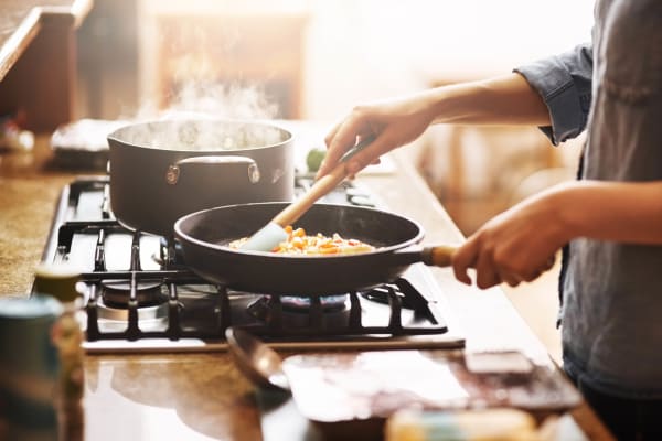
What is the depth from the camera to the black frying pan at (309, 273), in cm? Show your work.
Edges: (180, 248), (433, 248)
Real size across the line of sight ≈ 33.0 cm
Apparent size = 433 - 180 = 253 px
Focal length ≈ 940 px
Distance from the camera = focal length * real size / apparent size = 940 * 33.0 / 253 = 122.6 cm
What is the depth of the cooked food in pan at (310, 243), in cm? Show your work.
Edges: (240, 238), (372, 251)
Real size across the line of sight ≈ 19.9 cm
Apparent size = sqrt((372 - 240)^2 + (251 - 238)^2) = 133 px
Distance from the camera = focal length * real size / apparent size = 940 * 19.9 / 133 = 140.6 cm
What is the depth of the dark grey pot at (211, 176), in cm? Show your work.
Edges: (109, 178), (294, 174)
Real size across the line of sight ≈ 29.5 cm
Apparent size = sqrt((294 - 109)^2 + (178 - 174)^2) = 185 px
Distance from the camera = focal length * real size / apparent size = 940 * 29.5 / 185 = 149.9 cm
